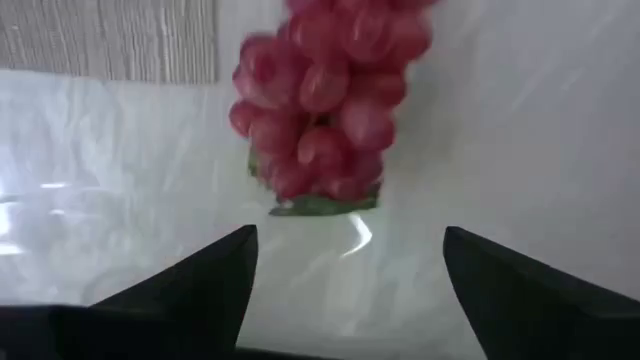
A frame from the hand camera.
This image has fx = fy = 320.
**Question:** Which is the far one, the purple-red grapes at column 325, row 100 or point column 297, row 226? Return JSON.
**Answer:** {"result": "point column 297, row 226"}

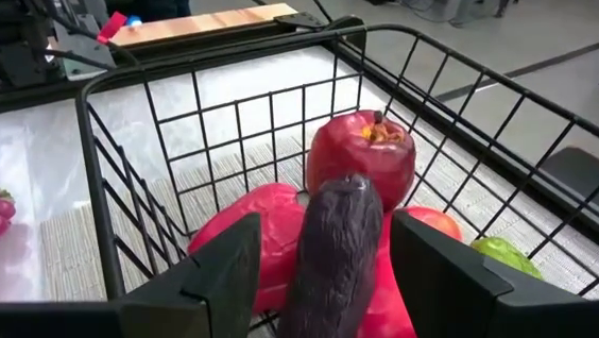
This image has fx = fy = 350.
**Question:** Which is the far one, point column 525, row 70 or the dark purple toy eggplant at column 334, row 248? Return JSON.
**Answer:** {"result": "point column 525, row 70"}

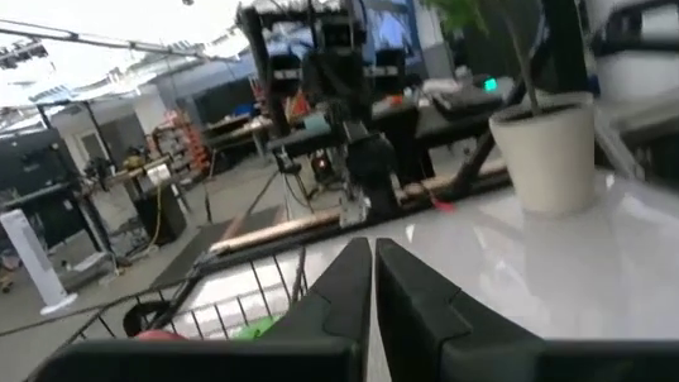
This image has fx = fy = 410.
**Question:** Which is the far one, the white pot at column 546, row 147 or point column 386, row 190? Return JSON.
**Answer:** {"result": "point column 386, row 190"}

